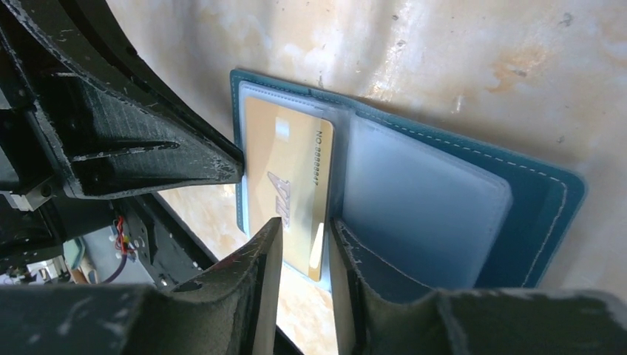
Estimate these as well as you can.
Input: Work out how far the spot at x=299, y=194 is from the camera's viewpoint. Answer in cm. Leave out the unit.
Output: 15.1
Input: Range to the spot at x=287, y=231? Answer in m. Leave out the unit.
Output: 0.166
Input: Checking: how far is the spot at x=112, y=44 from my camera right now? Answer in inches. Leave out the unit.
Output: 5.9
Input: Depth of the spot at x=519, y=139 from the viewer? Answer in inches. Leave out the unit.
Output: 3.7
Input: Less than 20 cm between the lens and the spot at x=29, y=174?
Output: yes
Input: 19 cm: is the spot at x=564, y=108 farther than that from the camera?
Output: no
